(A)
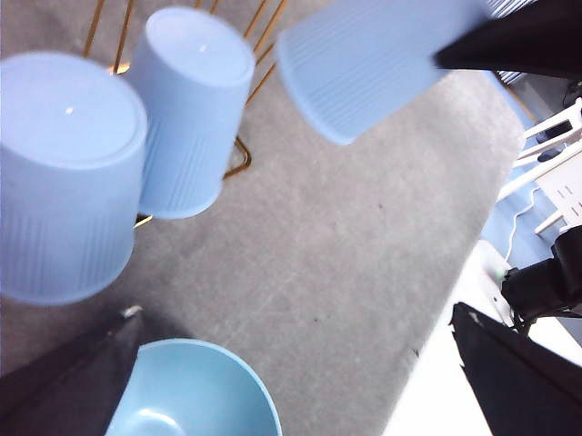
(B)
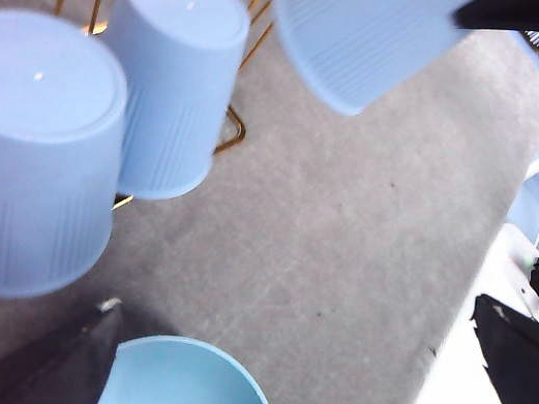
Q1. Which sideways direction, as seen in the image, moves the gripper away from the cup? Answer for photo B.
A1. Right.

